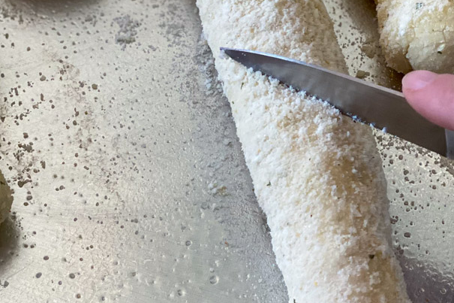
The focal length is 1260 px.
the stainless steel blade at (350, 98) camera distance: 15.0 inches
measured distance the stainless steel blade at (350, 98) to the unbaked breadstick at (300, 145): 0.8 inches
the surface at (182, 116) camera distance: 16.5 inches
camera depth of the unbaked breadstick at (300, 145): 14.9 inches
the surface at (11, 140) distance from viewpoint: 16.2 inches
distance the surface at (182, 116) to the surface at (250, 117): 1.3 inches
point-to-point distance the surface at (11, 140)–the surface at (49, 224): 1.3 inches
